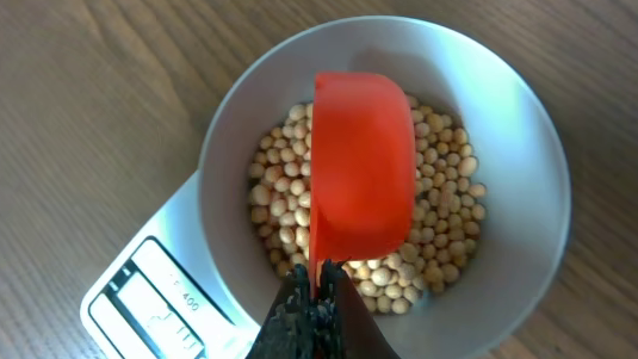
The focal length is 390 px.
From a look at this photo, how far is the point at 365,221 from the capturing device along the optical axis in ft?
0.35

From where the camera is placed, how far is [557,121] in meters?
0.21

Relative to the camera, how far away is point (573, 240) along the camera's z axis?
19.7 centimetres

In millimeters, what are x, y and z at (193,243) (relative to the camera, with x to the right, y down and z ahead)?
(-62, 32, 192)

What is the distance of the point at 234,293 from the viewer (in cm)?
12.5

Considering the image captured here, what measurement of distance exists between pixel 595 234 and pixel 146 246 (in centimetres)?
22.6

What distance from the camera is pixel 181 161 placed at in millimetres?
224

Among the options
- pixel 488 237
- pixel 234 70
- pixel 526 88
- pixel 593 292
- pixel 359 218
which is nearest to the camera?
pixel 359 218

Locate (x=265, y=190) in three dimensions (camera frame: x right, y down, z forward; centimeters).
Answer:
(-2.2, 0.4, 15.9)

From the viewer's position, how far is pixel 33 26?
252 millimetres

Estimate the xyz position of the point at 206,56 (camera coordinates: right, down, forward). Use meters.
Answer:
(-0.070, -0.076, 0.235)

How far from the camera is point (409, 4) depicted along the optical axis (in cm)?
22.9

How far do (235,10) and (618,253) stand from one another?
0.25 m

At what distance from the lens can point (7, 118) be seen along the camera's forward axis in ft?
0.79

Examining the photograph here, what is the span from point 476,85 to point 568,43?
0.12 m

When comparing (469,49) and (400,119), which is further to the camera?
(469,49)

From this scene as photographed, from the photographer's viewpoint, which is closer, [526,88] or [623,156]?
[526,88]

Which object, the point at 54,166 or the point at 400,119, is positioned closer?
the point at 400,119

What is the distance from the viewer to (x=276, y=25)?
0.769 feet

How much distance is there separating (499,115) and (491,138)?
0.038 feet

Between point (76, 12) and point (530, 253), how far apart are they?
0.30m

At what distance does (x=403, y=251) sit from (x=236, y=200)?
0.07 meters

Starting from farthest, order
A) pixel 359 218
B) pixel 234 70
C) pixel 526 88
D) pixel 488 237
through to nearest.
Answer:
pixel 234 70 → pixel 488 237 → pixel 526 88 → pixel 359 218
